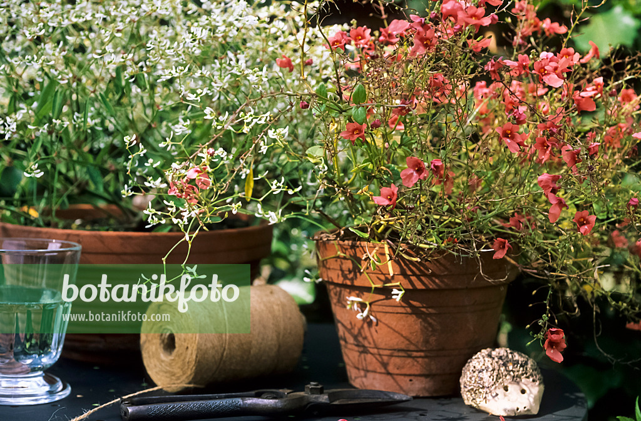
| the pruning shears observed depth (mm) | 639 |
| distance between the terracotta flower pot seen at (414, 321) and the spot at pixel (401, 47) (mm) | 200 |
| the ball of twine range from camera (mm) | 701 |
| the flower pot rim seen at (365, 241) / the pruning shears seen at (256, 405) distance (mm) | 141 |
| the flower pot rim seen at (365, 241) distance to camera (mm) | 679 |
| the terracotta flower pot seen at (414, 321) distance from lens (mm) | 681 |
